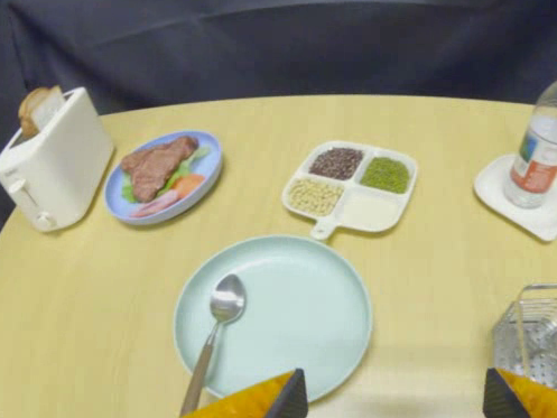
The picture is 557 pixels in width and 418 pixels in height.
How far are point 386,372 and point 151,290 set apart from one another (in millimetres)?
291

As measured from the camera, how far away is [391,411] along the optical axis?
0.861 feet

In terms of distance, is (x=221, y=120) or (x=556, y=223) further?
(x=221, y=120)

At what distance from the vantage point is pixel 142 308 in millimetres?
403

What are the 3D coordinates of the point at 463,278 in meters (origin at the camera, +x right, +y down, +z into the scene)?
(0.193, 0.086, 0.340)

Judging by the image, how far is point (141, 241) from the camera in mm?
483

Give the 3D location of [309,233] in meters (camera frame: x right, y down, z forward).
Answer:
(0.037, 0.034, 0.435)

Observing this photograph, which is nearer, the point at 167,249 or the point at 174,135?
the point at 167,249

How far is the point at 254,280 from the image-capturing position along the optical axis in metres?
0.39

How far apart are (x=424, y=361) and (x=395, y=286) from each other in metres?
0.10

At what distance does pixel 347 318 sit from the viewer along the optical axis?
33.3 cm

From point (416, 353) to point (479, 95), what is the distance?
680 mm

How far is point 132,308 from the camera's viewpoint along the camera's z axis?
15.98 inches

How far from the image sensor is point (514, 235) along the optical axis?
0.36 meters

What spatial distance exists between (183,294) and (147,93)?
0.68m

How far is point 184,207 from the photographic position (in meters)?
0.48

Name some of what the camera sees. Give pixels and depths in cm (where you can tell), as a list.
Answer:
- spoon (215, 328): 34.3 cm
- plate (308, 316): 34.8 cm
- wire cutlery holder (549, 332)

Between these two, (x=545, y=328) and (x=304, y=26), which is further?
(x=304, y=26)
